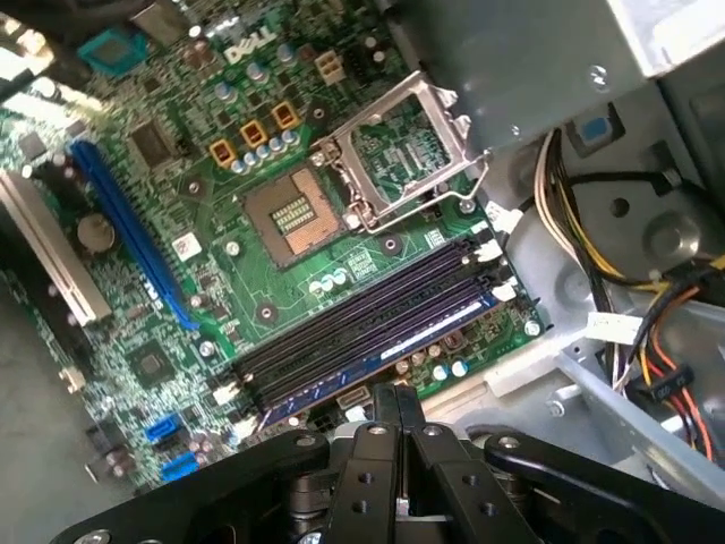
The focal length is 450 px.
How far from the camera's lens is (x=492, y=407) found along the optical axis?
25.4 centimetres

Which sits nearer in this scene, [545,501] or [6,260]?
[545,501]

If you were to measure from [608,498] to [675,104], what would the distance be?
216 millimetres

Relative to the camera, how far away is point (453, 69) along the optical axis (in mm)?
185

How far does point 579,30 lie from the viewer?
0.094 m

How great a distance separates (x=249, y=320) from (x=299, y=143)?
0.095 metres

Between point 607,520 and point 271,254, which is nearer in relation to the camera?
point 607,520

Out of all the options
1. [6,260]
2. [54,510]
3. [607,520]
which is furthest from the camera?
[6,260]

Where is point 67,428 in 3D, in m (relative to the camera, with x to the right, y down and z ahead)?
(-0.158, 0.081, 0.236)

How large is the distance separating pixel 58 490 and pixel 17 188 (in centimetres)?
15.0

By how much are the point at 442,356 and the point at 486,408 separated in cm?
4.8

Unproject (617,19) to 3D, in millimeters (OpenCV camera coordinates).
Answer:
(47, -48, 82)

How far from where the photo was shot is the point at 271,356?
235mm

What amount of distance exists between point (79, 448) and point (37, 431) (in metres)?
0.024

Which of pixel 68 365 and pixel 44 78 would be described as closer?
pixel 44 78

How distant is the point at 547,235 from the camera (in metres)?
0.234

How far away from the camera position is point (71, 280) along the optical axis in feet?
0.741

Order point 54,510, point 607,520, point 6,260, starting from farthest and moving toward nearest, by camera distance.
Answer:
1. point 6,260
2. point 54,510
3. point 607,520

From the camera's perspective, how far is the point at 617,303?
22.9cm

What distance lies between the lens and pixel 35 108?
229 mm

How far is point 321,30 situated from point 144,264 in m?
0.147

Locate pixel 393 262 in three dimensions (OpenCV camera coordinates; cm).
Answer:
(1.6, -0.8, 23.1)

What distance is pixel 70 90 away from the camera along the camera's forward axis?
227 millimetres
